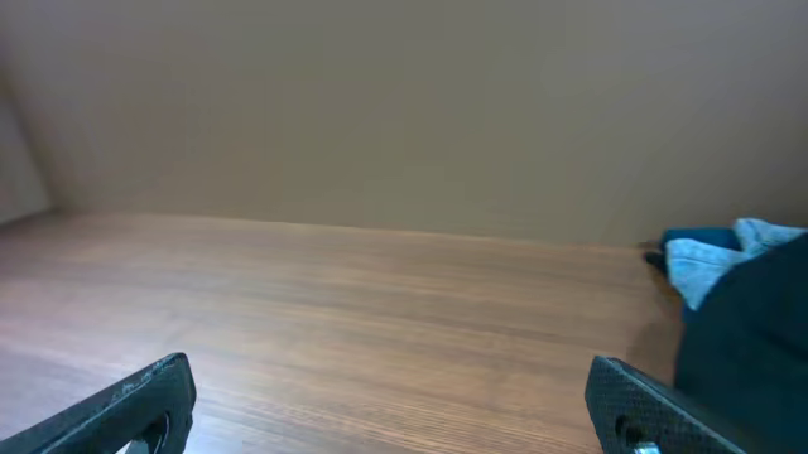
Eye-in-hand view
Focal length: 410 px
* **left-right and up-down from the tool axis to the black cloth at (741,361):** 232 mm to the right and 128 mm down.
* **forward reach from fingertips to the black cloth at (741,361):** 143 mm.
